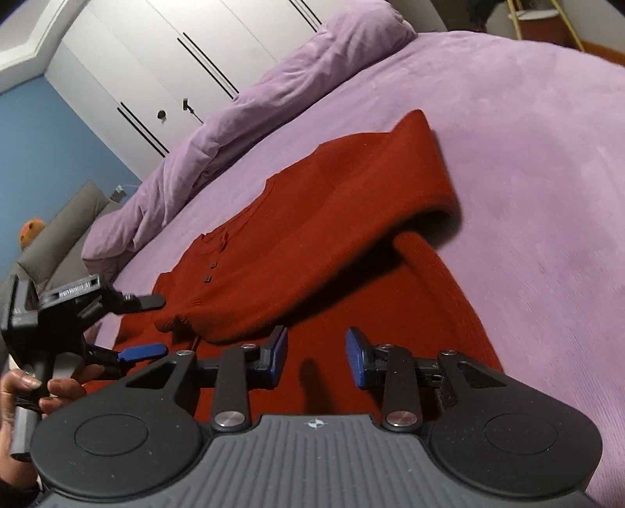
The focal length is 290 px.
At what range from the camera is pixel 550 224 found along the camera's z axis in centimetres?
10.8

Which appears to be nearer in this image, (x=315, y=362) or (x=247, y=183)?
(x=315, y=362)

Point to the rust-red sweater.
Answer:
(313, 249)

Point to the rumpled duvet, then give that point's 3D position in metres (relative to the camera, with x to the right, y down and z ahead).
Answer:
(219,132), at (-0.288, -0.396, 0.764)

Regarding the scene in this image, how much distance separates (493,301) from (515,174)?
9.1 cm

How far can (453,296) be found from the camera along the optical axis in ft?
0.414

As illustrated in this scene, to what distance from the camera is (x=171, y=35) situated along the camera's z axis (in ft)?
4.558

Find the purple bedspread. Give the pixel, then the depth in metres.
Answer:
[527, 156], 0.144 metres

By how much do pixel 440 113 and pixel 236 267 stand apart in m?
0.280

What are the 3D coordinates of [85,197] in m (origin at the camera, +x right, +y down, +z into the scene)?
(-1.512, -0.449, 1.421)

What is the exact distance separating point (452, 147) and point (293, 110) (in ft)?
2.065

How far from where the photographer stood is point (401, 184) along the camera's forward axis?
183 millimetres

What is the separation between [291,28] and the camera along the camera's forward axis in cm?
146.3

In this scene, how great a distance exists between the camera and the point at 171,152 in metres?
0.896

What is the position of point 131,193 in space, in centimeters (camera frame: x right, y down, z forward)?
(-156.7, -61.8, 204.1)

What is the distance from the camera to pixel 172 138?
196.2 centimetres

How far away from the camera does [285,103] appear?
0.700m

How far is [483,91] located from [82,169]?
2.543 metres

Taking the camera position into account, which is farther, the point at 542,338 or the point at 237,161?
the point at 237,161

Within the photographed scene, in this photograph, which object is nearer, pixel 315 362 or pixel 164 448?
pixel 164 448
